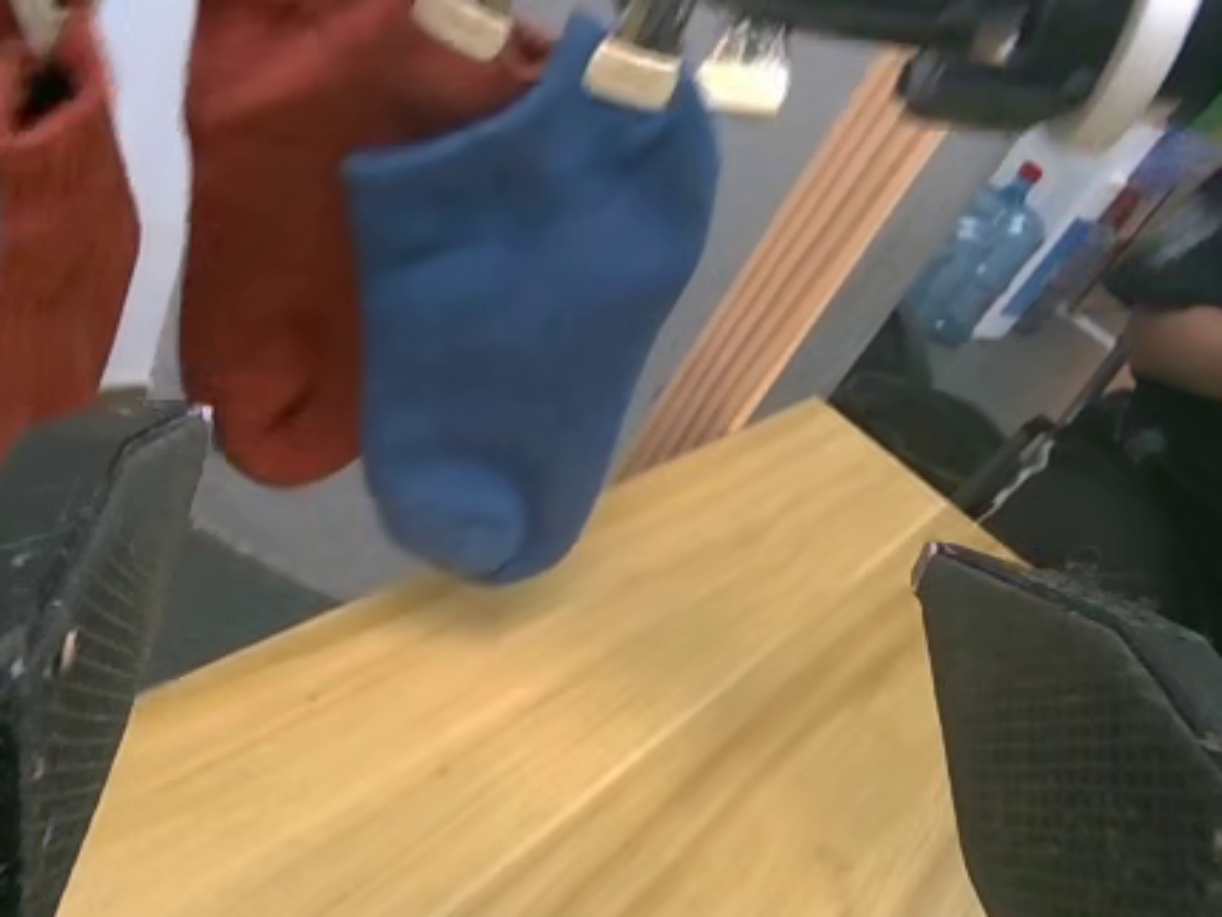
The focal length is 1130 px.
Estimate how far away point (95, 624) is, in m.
0.07
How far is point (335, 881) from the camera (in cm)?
30.8
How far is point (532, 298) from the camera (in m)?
0.30
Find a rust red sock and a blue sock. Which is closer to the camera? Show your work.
Rust red sock: pixel (312, 67), depth ≈ 26.6 cm
Blue sock: pixel (529, 244), depth ≈ 29.4 cm
Comparison: 26.6 < 29.4
Closer: rust red sock
